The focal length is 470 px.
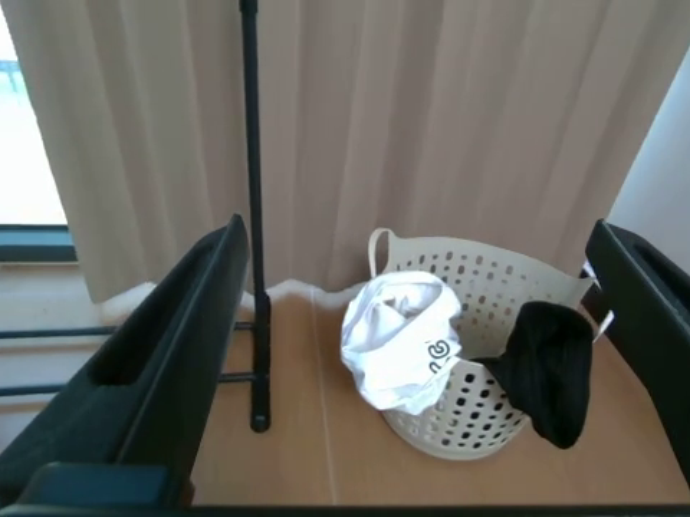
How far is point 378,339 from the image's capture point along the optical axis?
2.569 ft

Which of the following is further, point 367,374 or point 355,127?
point 355,127

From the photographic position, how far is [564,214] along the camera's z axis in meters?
1.28

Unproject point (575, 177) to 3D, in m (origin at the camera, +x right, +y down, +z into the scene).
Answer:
(0.623, -0.219, 1.207)

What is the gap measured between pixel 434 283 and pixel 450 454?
0.38m

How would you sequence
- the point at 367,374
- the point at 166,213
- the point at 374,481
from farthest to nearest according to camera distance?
1. the point at 166,213
2. the point at 374,481
3. the point at 367,374

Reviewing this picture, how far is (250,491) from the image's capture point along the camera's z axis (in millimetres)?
902

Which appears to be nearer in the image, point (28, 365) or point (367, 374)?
point (367, 374)

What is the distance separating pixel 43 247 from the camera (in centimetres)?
136.5

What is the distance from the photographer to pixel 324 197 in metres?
1.17

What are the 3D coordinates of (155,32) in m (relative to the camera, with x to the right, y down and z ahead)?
(-0.361, -0.436, 0.925)

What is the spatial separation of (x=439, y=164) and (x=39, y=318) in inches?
41.90

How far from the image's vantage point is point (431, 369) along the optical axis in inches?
28.50

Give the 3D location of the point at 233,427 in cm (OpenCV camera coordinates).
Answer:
(-23.3, 35.8, 100.9)

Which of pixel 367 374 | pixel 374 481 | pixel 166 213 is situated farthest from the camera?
pixel 166 213

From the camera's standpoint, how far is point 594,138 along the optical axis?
1.15 m

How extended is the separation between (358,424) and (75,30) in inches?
38.48

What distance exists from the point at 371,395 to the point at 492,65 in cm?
74.6

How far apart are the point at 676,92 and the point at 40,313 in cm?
167.6

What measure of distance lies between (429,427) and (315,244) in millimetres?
571

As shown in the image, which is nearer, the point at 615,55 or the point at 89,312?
the point at 615,55

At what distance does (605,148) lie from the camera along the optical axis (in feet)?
3.84

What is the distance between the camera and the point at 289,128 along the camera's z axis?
1083 millimetres
